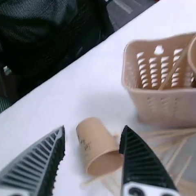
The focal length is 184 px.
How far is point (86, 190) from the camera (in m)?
0.341
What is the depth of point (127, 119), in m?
0.361
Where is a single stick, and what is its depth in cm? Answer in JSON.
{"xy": [175, 67], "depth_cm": 24.3}
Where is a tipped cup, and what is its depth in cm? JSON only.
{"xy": [97, 147], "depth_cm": 28.7}
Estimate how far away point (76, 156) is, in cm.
37.5
